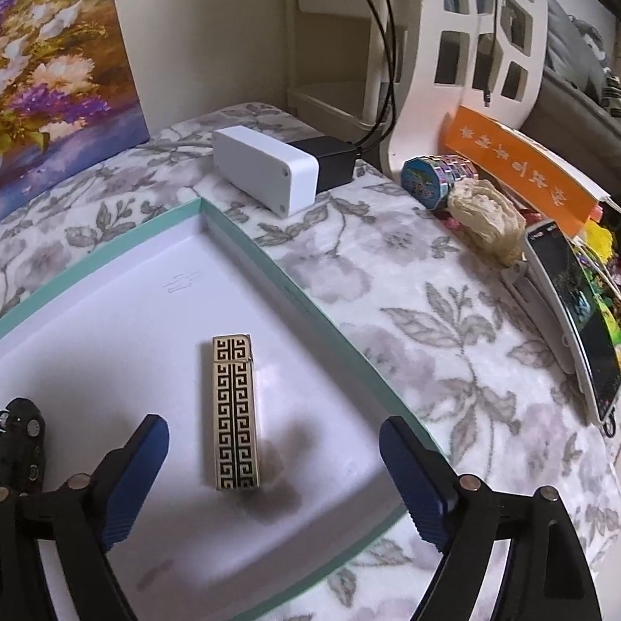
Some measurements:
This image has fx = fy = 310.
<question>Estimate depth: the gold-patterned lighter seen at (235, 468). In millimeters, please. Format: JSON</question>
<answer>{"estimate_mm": 132}</answer>
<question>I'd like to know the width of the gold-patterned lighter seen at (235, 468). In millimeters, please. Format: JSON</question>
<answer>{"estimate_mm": 20}</answer>
